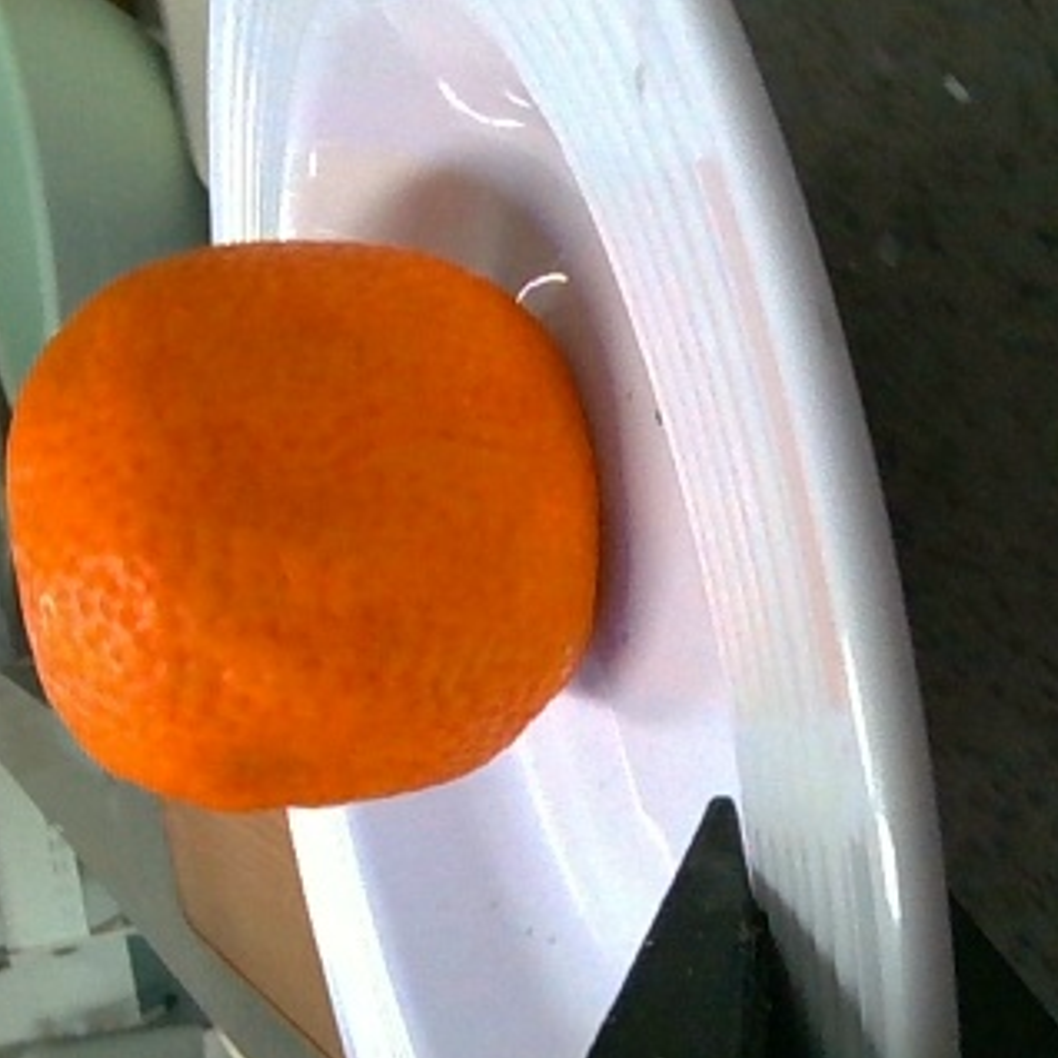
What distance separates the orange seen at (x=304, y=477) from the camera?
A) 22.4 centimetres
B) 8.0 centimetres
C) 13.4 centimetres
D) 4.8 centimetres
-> C
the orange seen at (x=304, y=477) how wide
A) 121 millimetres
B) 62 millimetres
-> B
